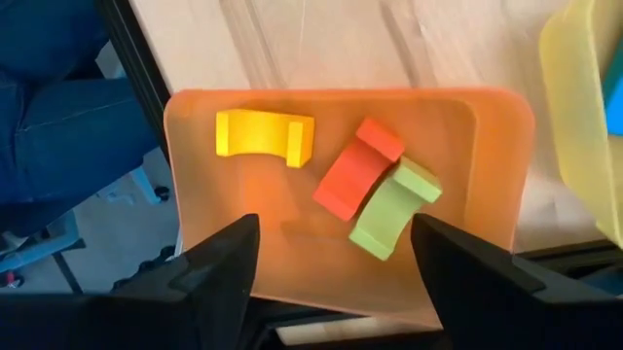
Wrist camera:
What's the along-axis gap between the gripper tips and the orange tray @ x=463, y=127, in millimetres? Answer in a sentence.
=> Along the tool axis, the orange tray @ x=463, y=127 sits beyond the tool tip by 102 mm.
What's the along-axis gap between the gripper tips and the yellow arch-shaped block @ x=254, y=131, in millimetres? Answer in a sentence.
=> Along the tool axis, the yellow arch-shaped block @ x=254, y=131 sits beyond the tool tip by 112 mm.
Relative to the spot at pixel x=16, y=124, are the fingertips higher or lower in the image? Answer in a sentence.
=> The fingertips are lower in the image.
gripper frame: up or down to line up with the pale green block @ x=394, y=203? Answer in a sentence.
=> For pointing at the pale green block @ x=394, y=203, the required vertical shift in the gripper's own frame is down.
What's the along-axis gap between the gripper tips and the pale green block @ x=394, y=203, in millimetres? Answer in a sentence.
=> Along the tool axis, the pale green block @ x=394, y=203 sits beyond the tool tip by 89 mm.
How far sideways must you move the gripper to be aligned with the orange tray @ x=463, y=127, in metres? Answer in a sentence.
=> With respect to the gripper tips, the lateral displacement of the orange tray @ x=463, y=127 is 0.087 m to the right.
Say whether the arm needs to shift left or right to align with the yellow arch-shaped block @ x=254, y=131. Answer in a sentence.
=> For alignment with the yellow arch-shaped block @ x=254, y=131, the direction of travel is left.
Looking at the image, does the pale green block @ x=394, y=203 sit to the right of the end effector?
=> Yes.
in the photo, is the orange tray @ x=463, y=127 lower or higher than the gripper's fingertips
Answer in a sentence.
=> The orange tray @ x=463, y=127 is higher in the photo.
